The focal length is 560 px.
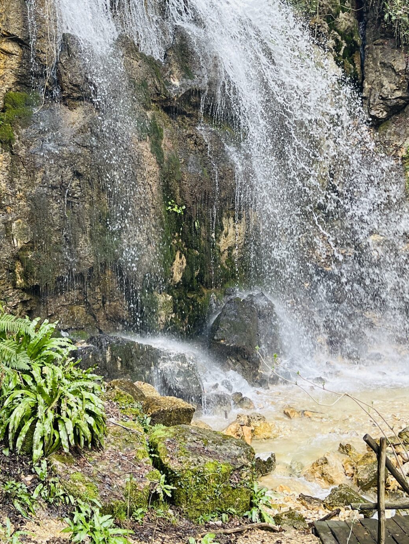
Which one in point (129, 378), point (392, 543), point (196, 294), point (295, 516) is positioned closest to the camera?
point (392, 543)

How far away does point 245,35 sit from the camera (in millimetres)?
11265

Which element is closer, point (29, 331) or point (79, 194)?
point (29, 331)

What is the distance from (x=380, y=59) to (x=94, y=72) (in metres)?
7.28

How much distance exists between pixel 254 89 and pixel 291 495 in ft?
25.3

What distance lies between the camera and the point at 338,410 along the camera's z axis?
8.25m

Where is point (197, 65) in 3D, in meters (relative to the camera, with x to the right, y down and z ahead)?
(-0.13, -3.91, 10.16)

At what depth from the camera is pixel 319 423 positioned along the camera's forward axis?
7.75 metres

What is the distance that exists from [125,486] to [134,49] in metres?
7.36

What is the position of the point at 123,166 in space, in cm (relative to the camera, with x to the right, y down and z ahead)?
(-129, -170, 880)

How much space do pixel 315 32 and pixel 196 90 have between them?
451 centimetres

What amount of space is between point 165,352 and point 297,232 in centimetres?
399

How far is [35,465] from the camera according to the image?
437 centimetres

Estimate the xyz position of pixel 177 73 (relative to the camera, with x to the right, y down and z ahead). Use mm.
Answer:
(-505, -3672, 9968)

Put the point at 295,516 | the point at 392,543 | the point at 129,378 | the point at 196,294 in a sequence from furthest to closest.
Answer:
the point at 196,294
the point at 129,378
the point at 295,516
the point at 392,543

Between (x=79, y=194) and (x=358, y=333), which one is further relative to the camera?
(x=358, y=333)

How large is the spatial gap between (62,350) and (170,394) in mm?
2859

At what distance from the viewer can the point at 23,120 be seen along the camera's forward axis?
8.24m

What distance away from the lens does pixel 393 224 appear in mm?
11145

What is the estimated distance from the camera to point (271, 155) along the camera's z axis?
35.9 feet

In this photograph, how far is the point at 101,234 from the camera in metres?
8.48

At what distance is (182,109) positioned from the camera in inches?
392

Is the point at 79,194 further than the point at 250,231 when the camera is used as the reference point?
No
